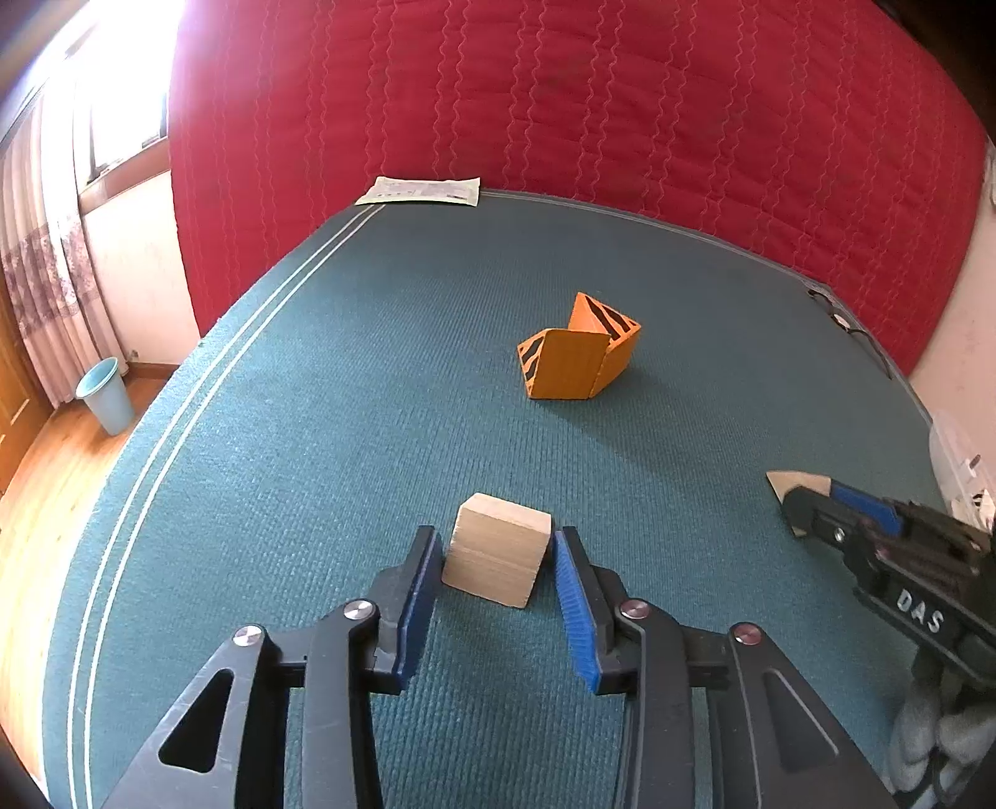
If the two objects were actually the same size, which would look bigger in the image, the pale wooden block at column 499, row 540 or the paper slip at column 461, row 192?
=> the pale wooden block
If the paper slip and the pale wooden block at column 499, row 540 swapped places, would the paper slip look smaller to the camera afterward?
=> no
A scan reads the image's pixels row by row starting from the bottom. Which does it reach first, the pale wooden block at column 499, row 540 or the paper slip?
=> the pale wooden block
